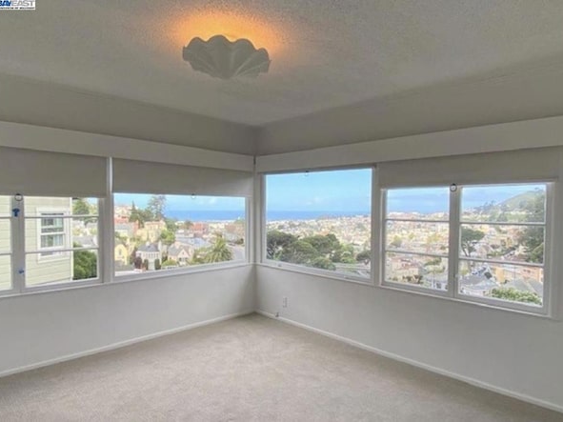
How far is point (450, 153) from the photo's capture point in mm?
3113

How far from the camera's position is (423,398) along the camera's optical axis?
2.82 m

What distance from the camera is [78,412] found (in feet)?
8.45

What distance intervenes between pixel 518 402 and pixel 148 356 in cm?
320

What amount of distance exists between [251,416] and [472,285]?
211 cm

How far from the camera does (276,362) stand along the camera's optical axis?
3.43m

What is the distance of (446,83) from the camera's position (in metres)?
3.11

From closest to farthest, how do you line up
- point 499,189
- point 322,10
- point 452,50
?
1. point 322,10
2. point 452,50
3. point 499,189

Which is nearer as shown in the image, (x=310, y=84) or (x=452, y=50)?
(x=452, y=50)

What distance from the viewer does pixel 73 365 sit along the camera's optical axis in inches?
130

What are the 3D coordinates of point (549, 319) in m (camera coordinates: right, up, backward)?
(2.01, -0.82, -2.71)

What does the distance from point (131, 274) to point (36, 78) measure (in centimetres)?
204

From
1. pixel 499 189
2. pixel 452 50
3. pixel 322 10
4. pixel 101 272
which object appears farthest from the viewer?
pixel 101 272

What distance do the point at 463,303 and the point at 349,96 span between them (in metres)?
2.15

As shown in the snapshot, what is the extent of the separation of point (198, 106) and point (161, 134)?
533mm

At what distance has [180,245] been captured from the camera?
173 inches

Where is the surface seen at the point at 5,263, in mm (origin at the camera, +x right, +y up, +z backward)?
(-2388, -453, -3139)

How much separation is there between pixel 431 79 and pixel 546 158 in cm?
107

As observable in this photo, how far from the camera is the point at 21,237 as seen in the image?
3.19 m

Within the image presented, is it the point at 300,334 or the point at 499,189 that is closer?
the point at 499,189

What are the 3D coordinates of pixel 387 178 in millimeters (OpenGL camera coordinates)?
(1064, 326, -3634)

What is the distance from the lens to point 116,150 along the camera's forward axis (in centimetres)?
362

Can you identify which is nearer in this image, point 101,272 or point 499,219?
point 499,219
